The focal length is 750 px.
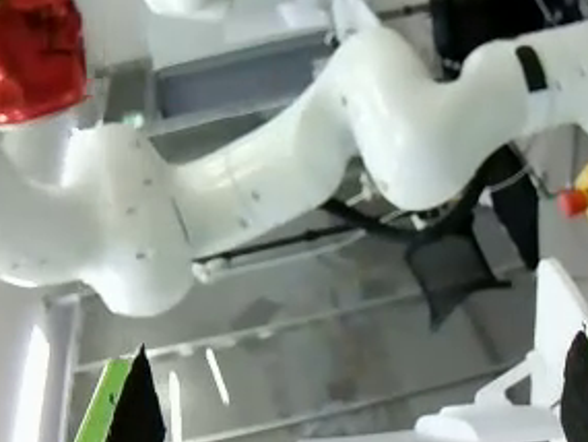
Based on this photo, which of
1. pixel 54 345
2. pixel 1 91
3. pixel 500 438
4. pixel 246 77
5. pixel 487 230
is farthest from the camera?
pixel 246 77

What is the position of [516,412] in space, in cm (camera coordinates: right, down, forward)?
(31.4, 27.4, 102.5)

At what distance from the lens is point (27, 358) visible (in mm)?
3392

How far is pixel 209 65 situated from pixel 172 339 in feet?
9.308

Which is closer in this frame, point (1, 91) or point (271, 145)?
point (1, 91)

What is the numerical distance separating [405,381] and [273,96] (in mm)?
2687

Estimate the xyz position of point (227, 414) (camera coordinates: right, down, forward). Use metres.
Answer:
(-0.291, 0.856, 3.283)

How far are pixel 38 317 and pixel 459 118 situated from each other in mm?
3250

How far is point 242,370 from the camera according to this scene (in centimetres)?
347.3

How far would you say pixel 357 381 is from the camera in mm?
3356

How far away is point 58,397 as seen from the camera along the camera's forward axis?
3357mm

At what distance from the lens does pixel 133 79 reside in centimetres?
582.9

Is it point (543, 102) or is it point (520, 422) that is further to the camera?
point (520, 422)

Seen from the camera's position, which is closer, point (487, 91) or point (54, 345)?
point (487, 91)

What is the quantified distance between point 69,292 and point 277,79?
2.364 m

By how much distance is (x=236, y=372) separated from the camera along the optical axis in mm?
3463

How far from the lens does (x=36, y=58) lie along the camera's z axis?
320 millimetres

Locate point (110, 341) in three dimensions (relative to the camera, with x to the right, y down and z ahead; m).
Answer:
(-0.911, 0.607, 3.674)

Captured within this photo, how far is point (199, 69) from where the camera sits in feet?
19.030

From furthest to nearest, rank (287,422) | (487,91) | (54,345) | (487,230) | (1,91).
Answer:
(54,345) → (287,422) → (487,230) → (487,91) → (1,91)

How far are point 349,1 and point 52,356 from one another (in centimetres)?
221.4

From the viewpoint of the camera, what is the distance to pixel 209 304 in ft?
12.496

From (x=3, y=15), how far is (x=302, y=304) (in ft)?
11.421
